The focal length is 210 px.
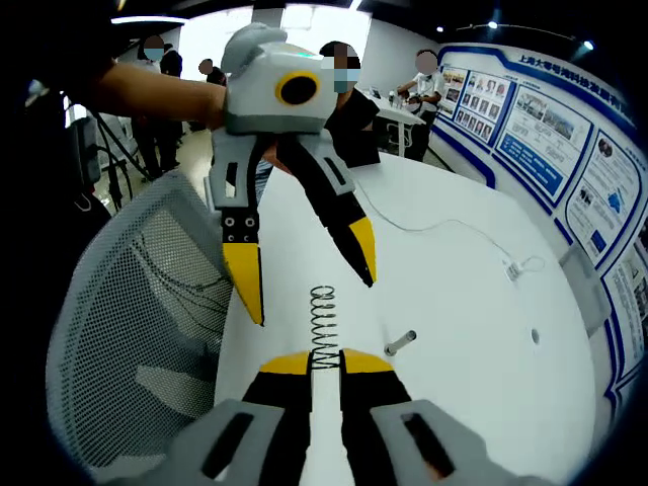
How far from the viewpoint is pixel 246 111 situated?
10.5 centimetres

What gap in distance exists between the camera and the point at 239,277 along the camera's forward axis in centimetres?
11.5

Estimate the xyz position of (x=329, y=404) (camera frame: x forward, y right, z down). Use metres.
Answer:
(0.192, 0.002, 0.170)

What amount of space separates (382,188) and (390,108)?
189.4cm

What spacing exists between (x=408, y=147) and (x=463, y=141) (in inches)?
52.23

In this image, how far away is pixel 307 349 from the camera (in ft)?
0.77

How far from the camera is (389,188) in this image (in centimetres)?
52.0

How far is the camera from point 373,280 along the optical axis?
5.93 inches

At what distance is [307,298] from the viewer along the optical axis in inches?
11.02

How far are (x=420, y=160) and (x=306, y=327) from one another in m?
2.67

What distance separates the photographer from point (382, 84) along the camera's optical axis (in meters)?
3.19

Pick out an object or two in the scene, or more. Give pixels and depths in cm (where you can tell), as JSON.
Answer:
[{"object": "grey mesh chair", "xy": [132, 334]}, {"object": "spring", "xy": [324, 324]}, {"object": "pin", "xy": [401, 341], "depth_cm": 21.4}]

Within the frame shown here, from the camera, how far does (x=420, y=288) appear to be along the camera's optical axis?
12.65 inches

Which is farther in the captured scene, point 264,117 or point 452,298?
point 452,298

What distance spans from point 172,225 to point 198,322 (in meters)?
0.13

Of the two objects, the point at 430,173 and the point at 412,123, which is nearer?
the point at 430,173

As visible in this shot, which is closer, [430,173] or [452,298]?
[452,298]

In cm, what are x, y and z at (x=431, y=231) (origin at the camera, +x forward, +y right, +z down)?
(43.0, 22.8, -4.3)
